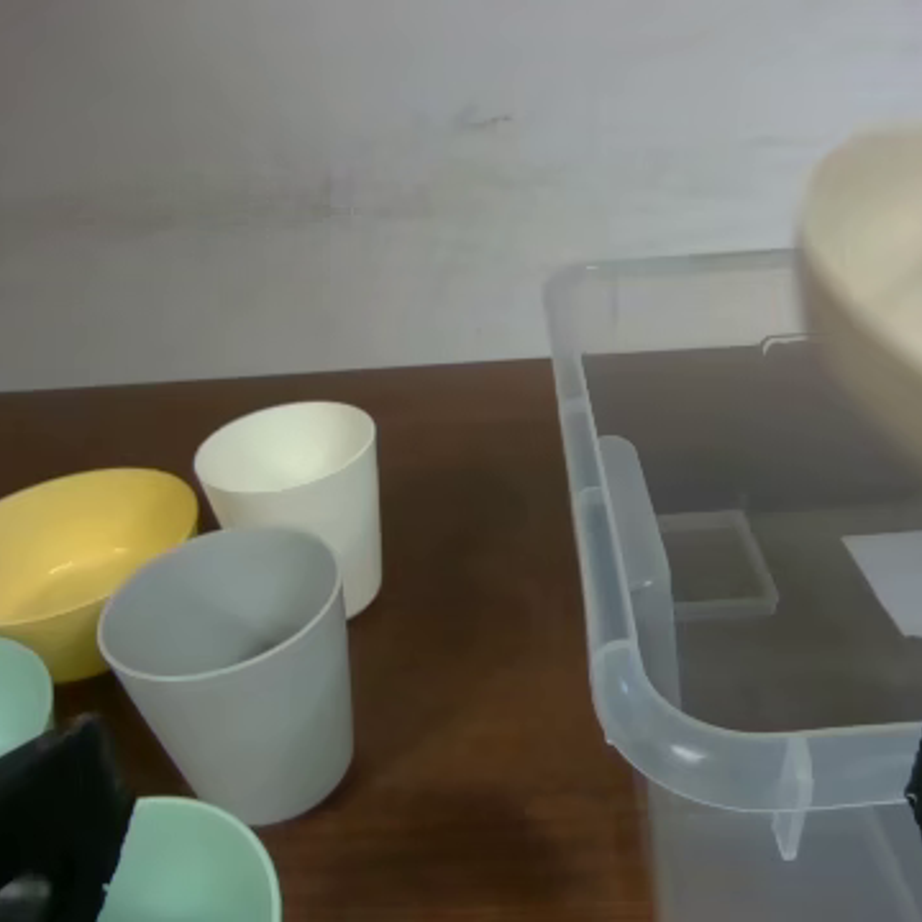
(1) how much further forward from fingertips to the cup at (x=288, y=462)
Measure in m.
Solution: Around 0.268 meters.
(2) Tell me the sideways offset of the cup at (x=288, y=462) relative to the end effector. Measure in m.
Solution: 0.109 meters left.
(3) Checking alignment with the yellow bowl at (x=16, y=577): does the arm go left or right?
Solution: Left.
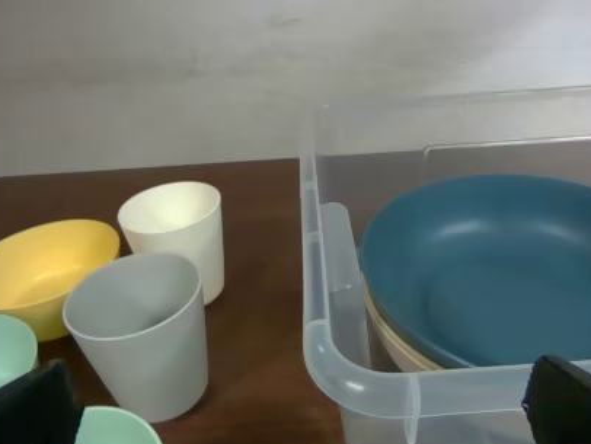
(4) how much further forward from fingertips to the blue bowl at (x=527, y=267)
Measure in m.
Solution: Around 0.224 meters.
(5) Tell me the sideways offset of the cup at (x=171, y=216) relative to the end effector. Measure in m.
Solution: 0.109 meters left.
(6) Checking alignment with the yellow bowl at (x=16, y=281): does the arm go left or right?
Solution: Left.
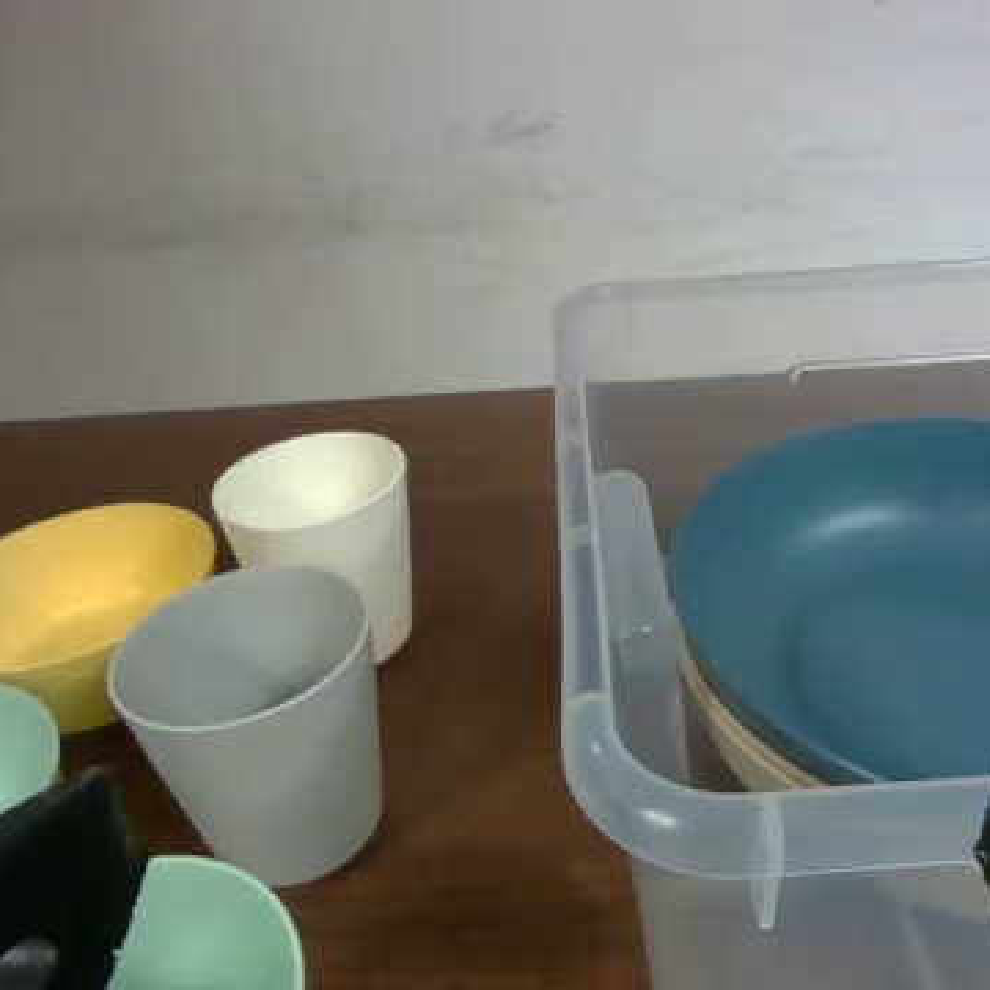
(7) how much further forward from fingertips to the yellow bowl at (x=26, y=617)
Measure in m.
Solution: Around 0.264 meters.
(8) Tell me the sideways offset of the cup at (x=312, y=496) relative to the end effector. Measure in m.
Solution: 0.109 meters left.
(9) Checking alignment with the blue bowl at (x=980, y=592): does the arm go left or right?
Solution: Right.
